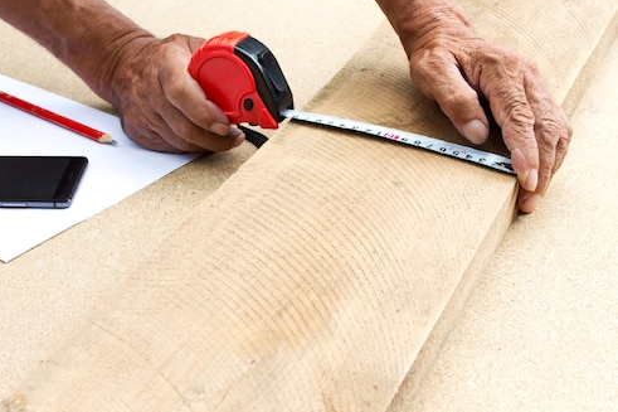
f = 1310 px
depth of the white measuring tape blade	91 centimetres.
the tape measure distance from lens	92 centimetres.
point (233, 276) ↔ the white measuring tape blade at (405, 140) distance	18 centimetres.
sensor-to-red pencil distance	107 centimetres.
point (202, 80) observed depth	95 centimetres.
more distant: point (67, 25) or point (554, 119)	Point (67, 25).
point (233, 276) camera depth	80 centimetres.
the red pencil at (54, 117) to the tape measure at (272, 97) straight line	23 centimetres.
